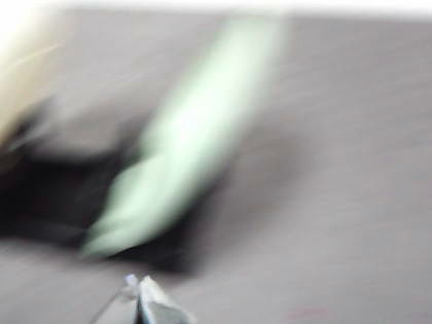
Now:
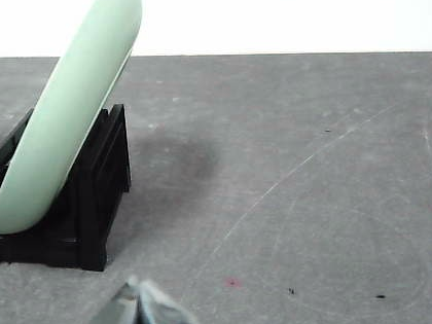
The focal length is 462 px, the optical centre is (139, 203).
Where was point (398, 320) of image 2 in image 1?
out of view
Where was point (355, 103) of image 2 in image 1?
out of view
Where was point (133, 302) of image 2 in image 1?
on the gripper
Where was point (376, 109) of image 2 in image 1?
out of view
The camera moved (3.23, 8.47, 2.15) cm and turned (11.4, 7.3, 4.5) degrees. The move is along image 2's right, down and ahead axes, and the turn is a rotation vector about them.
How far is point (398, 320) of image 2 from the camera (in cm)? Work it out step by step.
In image 1: out of view, so can't triangulate
Estimated depth ≈ 27.3 cm
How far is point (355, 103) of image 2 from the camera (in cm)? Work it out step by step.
In image 1: out of view, so can't triangulate
Estimated depth ≈ 54.0 cm
